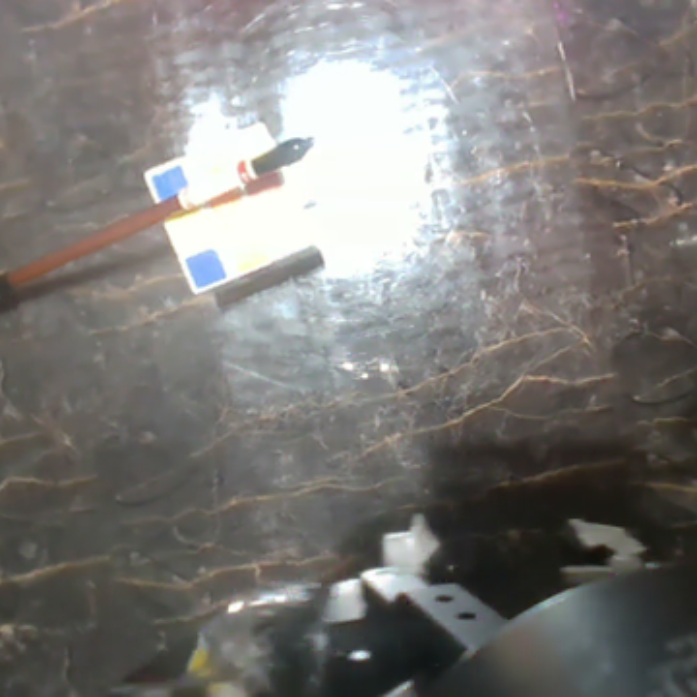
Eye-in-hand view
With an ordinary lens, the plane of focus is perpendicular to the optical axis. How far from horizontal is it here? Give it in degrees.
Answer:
4
